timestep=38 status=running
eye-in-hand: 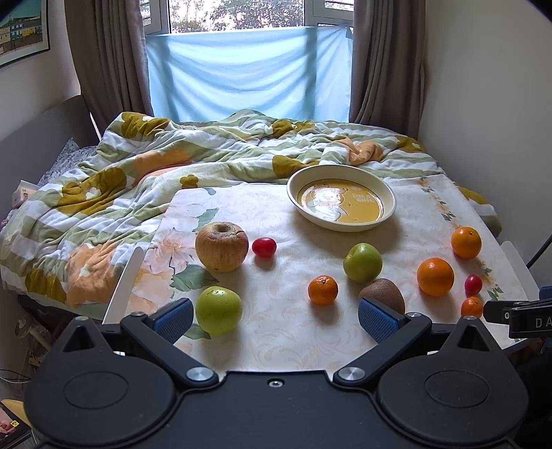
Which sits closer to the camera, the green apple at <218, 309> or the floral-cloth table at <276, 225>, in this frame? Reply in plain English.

The closer one is the green apple.

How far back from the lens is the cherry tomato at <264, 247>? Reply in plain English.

Looks like 35.3 cm.

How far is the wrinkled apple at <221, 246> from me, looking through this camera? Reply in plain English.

The depth is 30.5 cm.

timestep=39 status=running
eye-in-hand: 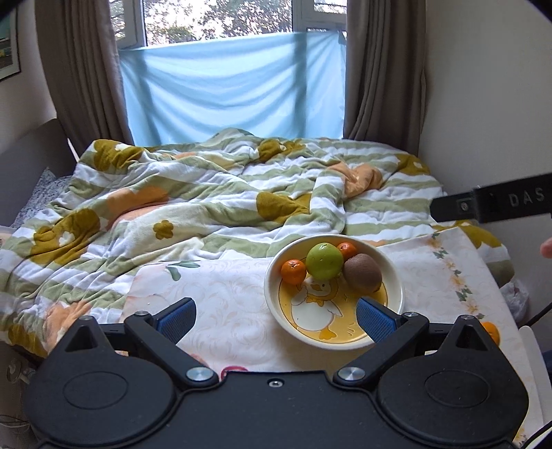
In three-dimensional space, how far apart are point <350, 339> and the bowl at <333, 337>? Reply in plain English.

It comes to 2.2 cm.

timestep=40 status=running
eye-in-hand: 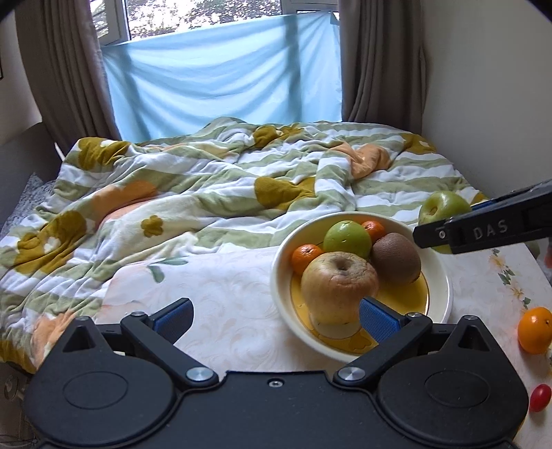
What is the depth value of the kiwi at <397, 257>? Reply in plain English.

The camera is 24.8 cm from the kiwi at <397, 257>.

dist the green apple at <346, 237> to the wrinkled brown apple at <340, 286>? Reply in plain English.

I'd say 7.7 cm.

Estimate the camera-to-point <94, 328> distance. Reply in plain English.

It's 7.6 cm away.

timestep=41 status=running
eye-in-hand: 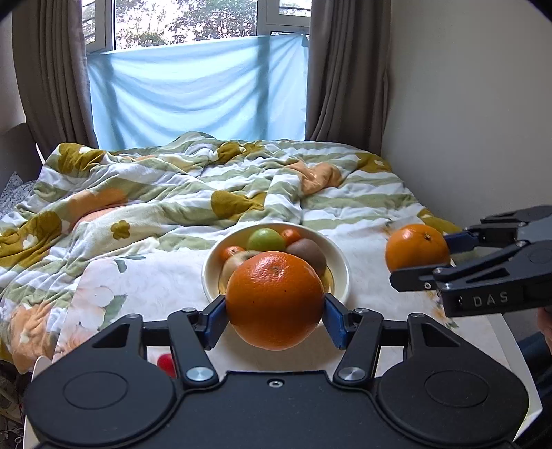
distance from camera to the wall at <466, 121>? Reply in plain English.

Estimated at 66.6 cm.

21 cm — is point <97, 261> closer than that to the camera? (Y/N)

N

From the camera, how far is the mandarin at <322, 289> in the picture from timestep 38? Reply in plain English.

The depth is 29.1 cm.

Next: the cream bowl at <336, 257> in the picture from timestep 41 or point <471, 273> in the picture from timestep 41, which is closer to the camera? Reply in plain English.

It's point <471, 273> in the picture from timestep 41.

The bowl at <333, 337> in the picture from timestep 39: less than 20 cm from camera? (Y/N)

N

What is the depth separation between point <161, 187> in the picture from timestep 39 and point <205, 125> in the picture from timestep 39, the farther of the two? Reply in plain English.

Looks like 52.9 cm.

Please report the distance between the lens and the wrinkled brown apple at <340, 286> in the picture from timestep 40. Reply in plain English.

Around 19.9 cm.

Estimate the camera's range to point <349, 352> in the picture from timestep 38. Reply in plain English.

Maybe 25.7 cm.

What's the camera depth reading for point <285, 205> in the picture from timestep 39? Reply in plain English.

Point <285, 205> in the picture from timestep 39 sits about 75.5 cm away.

